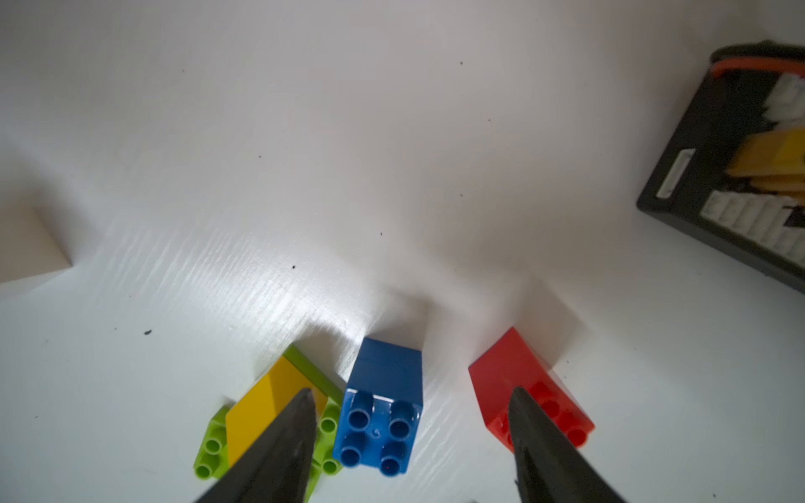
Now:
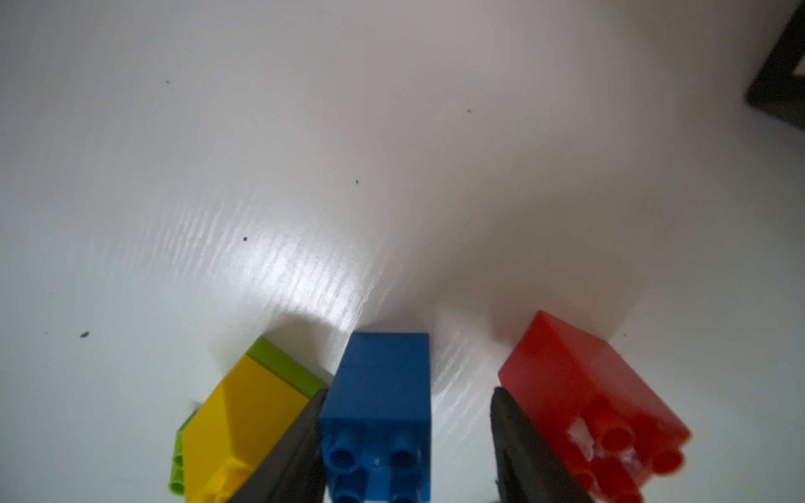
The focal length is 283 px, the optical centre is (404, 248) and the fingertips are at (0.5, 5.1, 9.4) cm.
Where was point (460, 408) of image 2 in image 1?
[443, 415]
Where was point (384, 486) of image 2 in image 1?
[377, 451]
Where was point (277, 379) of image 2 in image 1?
[304, 377]
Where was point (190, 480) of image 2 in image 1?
[228, 455]
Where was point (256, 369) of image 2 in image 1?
[290, 367]
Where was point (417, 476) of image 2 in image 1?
[404, 448]
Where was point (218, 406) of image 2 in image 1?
[262, 392]
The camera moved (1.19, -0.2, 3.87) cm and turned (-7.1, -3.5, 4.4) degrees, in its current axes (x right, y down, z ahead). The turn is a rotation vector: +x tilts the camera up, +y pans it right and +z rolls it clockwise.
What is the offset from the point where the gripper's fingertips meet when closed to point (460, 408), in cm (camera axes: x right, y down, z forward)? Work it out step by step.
Same point in image 1: (443, 415)
Lens distortion: small
With the camera's turn undone = (443, 415) rotated by (7.1, 3.5, -4.4) degrees = (469, 368)
Shift in y = 368 − 408 = -40 px
Pixels from centre = 368 − 248 = 120 px
Depth = (focal length × move down − pixels from centre × move ahead) ÷ shift = (283 × (-0.2) − 120 × 3.87) ÷ (-40) = (-56.6 − 464.4) ÷ (-40) = -521 ÷ (-40) = 13.0 cm
Right of the camera ≈ 2.6 cm
Down from the camera ≈ 6.9 cm
From the fingertips = (right, down, depth) − fingertips = (2.6, 6.9, 13.0) − (0.5, 5.1, 9.4) = (2.1, 1.8, 3.6) cm
Between the fingers? no
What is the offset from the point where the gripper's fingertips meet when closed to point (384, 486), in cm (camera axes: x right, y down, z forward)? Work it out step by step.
Same point in image 1: (377, 451)
Lens distortion: small
With the camera's turn undone = (377, 451) rotated by (7.1, 3.5, -4.4) degrees = (409, 402)
Shift in y = 402 − 486 = -84 px
Pixels from centre = 402 − 248 = 154 px
Depth = (focal length × move down − pixels from centre × move ahead) ÷ shift = (283 × (-0.2) − 154 × 3.87) ÷ (-84) = (-56.6 − 595.98) ÷ (-84) = -652.58 ÷ (-84) = 7.8 cm
Right of the camera ≈ -0.6 cm
Down from the camera ≈ 6.1 cm
From the fingertips = (right, down, depth) − fingertips = (-0.6, 6.1, 7.8) − (0.5, 5.1, 9.4) = (-1.1, 1.0, -1.6) cm
Between the fingers? yes
